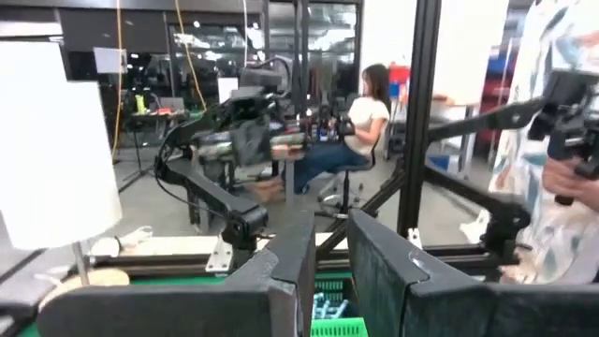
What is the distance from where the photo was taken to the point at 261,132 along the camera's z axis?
487 mm

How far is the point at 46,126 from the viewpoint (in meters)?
0.430

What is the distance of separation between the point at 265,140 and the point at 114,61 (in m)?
4.054

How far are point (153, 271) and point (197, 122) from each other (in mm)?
347

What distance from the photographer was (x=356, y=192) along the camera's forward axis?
2950 mm

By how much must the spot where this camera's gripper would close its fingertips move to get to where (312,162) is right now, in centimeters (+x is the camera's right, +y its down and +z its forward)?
(6.2, -8.5, 209.3)

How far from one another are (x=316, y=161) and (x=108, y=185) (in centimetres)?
175.9

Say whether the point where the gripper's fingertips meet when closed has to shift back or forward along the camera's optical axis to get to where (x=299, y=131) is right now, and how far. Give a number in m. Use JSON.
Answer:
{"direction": "forward", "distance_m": 0.393}

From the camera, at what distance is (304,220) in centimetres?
9.3

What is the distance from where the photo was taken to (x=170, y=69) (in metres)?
3.803

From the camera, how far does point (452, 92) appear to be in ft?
11.099

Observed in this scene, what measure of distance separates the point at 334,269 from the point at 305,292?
0.636m

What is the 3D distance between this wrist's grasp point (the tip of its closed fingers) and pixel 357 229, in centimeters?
2.2

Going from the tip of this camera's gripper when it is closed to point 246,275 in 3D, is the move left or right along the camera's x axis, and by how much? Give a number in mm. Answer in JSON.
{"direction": "left", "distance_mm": 21}

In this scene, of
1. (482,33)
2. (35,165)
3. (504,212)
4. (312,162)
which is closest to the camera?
(35,165)

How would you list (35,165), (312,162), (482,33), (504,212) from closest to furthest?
(35,165) → (504,212) → (312,162) → (482,33)

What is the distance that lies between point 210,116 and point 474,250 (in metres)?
0.673

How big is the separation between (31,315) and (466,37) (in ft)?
12.848

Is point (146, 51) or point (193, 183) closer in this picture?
point (193, 183)

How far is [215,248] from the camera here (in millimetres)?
740

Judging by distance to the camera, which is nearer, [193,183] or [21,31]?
[193,183]

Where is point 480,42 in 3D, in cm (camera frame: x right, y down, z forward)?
(193.9, -140.0, 325.8)

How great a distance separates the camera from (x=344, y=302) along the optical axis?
561mm

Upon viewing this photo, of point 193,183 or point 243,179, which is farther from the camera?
point 243,179

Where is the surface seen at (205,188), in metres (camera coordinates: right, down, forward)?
(-0.213, 0.038, 0.666)

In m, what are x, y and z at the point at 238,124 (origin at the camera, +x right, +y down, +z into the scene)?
(-0.109, -0.079, 0.517)

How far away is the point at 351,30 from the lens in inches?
146.94
